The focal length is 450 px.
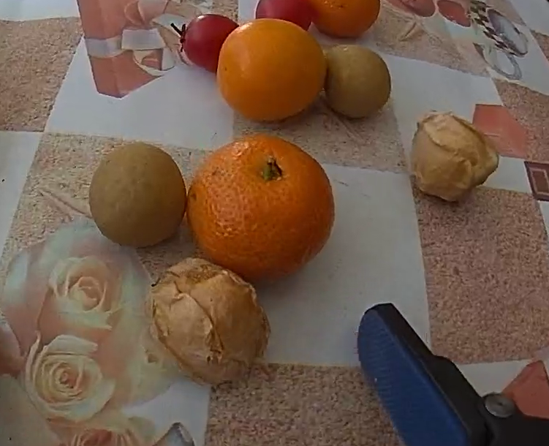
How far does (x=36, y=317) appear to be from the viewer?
10.4 cm

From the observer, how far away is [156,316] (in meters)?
0.098

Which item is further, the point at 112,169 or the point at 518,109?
the point at 518,109

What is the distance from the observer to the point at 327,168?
14.7cm

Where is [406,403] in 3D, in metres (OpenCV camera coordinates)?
(0.030, 0.039, 0.090)

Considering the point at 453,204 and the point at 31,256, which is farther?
the point at 453,204

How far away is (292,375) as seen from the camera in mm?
112

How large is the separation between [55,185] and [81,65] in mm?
55

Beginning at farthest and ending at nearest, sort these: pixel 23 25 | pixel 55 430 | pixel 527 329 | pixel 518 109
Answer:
pixel 518 109 > pixel 23 25 > pixel 527 329 > pixel 55 430

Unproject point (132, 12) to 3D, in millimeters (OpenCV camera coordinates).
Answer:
(-58, -90, 170)

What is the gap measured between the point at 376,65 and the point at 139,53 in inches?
3.49

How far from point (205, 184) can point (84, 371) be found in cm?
5.6

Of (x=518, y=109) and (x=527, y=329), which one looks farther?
(x=518, y=109)

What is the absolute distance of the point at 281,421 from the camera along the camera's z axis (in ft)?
0.347

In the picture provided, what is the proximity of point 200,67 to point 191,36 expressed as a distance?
0.040ft

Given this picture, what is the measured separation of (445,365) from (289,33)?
10.4 cm

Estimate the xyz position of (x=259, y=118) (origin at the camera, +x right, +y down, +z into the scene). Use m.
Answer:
(-0.004, -0.033, 0.142)

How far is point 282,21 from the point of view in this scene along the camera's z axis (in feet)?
0.444

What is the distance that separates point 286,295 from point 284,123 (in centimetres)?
6.2

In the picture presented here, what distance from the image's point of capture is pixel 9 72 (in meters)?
0.142

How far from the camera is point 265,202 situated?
10.3cm

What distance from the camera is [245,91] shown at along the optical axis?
0.133 meters

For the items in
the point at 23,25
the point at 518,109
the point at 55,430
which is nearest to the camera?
the point at 55,430
